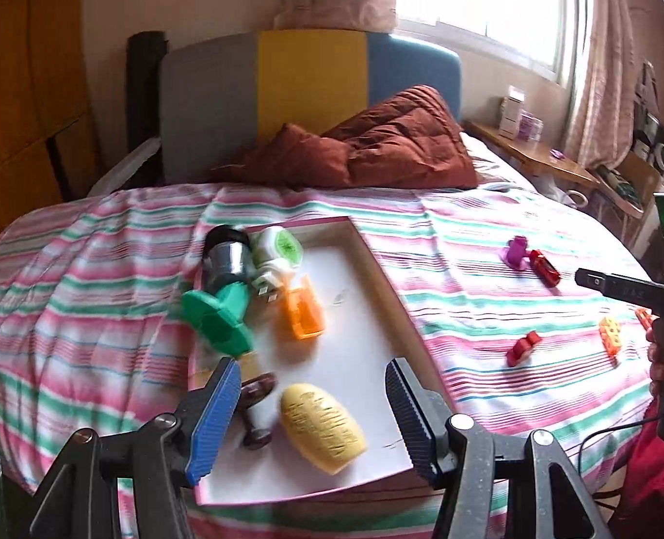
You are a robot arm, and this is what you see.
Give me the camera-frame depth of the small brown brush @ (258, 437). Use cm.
approximately 17.7 centimetres
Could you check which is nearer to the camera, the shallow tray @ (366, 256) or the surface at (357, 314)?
the surface at (357, 314)
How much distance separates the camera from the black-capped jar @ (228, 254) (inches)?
approximately 11.4 inches
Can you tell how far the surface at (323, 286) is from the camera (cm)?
approximately 32.2 centimetres
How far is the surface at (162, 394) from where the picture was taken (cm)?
approximately 21.3 centimetres
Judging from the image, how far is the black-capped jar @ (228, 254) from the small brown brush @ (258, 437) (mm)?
approximately 182 millimetres
